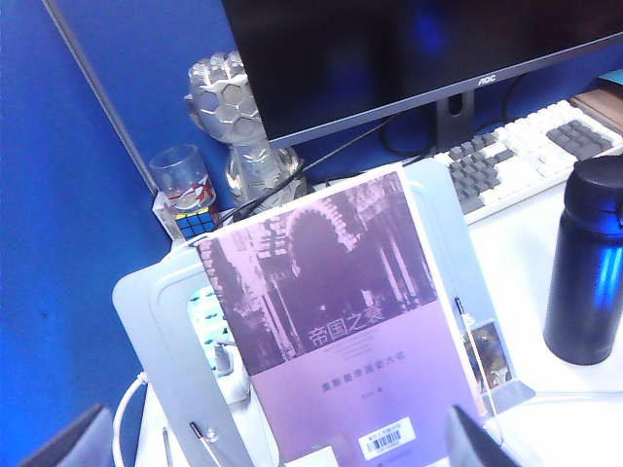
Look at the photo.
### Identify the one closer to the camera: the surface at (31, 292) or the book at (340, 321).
book at (340, 321)

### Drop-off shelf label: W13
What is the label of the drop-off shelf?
The drop-off shelf is labelled W13.

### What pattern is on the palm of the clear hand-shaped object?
It has a honeycomb-like pattern of hexagons.

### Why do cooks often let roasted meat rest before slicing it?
Resting helps the meat keep more of its juices when it is cut.

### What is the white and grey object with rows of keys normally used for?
It is a keyboard, used for typing on a computer.

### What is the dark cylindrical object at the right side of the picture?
A black bottle or flask

